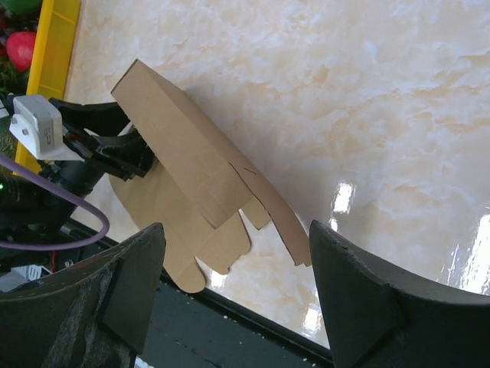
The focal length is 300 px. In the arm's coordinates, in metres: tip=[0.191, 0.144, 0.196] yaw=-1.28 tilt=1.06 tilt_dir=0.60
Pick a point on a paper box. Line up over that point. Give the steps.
Paper box: pixel (194, 191)
Spot straight below the gripper: (325, 223)
Gap right in the picture ≈ -0.088 m
Gap up in the picture ≈ 0.028 m
Picture right, in the arm's axes = (cos(yaw), sin(yaw)) = (cos(-1.28), sin(-1.28)) = (0.287, -0.958)
Picture up, in the arm's axes = (-sin(yaw), cos(yaw)) = (0.958, 0.287)
Move = gap right × picture right + gap up × picture up = -0.088 × (0.287, -0.958) + 0.028 × (0.958, 0.287) = (0.002, 0.092) m
New position = tip + move = (0.191, 0.144) + (0.002, 0.092) = (0.193, 0.236) m
Length of the move = √(0.002² + 0.092²) = 0.092 m
Lined up already (within 0.02 m)? 0.092 ≥ 0.02, so no
